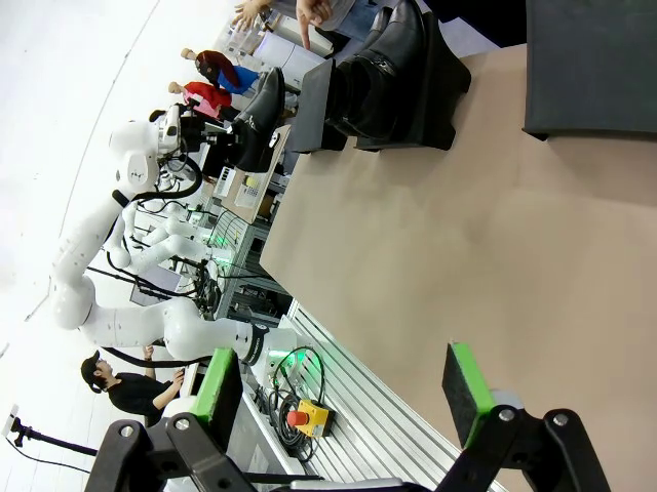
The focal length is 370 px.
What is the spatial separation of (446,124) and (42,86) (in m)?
3.884

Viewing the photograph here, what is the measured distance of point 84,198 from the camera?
3006 mm

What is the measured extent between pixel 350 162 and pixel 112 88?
3291 mm

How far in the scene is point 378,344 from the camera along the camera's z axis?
590 millimetres

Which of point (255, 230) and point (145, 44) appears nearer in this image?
point (255, 230)

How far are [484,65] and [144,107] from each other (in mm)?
3484

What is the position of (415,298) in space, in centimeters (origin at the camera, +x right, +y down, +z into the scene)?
(13.0, 6.9, 55.1)

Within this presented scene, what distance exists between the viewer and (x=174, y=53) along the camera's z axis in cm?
314.0

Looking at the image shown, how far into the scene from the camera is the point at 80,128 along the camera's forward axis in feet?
9.419

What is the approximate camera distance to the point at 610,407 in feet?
0.847

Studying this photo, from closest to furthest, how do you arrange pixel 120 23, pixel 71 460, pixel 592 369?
1. pixel 592 369
2. pixel 71 460
3. pixel 120 23

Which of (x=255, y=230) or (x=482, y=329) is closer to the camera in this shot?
(x=482, y=329)

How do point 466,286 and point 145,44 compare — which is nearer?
point 466,286

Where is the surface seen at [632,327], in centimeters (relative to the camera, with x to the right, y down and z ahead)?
(28.9, 7.1, 26.4)

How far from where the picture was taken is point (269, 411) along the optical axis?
1.073 m

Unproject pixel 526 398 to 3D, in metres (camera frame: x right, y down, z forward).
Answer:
(0.214, 0.158, 0.345)

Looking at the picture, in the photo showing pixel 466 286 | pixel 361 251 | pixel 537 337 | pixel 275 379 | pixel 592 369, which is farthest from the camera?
pixel 275 379

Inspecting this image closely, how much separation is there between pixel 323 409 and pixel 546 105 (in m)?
0.779

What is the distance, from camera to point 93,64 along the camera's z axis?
9.159ft

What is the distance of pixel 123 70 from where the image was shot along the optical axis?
2949mm

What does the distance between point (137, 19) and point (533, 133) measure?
3994mm

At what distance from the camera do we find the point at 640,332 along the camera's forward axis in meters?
0.256

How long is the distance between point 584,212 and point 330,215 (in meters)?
0.607
